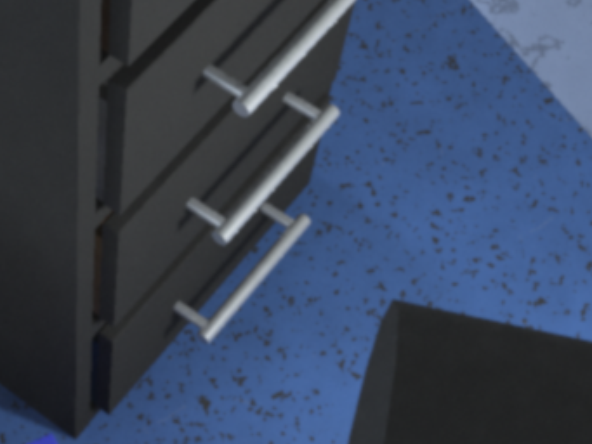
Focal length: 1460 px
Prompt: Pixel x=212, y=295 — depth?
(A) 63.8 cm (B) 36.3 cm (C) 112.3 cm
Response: (C) 112.3 cm

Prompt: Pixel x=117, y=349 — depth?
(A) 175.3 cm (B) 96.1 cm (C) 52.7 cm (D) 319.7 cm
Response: (B) 96.1 cm

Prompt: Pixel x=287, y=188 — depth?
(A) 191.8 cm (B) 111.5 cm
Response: (B) 111.5 cm

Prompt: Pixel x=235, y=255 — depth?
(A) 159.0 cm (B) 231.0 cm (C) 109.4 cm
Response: (C) 109.4 cm

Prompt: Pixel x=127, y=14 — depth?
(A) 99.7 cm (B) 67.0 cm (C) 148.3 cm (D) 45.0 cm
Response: (B) 67.0 cm

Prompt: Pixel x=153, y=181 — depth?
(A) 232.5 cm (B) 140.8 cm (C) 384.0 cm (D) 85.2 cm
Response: (D) 85.2 cm

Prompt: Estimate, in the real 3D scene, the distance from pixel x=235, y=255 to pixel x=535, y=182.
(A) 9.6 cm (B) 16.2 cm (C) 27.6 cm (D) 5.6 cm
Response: (C) 27.6 cm

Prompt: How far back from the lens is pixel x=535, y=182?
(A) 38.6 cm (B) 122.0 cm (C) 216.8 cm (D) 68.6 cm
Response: (B) 122.0 cm

